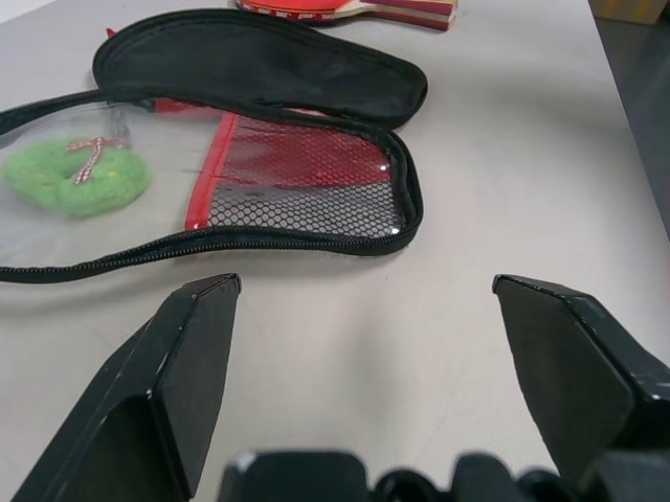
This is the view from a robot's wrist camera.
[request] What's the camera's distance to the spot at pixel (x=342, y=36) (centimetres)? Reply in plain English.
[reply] The depth of the spot at pixel (x=342, y=36) is 38.2cm.
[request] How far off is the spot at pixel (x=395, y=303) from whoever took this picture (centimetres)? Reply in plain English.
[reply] The estimated depth of the spot at pixel (x=395, y=303) from the camera is 17.8cm.
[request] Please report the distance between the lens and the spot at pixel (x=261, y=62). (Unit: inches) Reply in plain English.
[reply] The depth of the spot at pixel (x=261, y=62) is 13.2in.
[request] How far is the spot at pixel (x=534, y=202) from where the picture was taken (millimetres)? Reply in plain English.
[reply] From where the picture was taken, the spot at pixel (x=534, y=202) is about 226mm away.
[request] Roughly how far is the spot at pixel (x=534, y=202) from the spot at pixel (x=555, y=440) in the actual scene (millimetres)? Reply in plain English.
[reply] The distance of the spot at pixel (x=534, y=202) from the spot at pixel (x=555, y=440) is about 176mm.
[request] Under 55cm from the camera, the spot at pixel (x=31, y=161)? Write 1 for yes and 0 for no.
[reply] 1
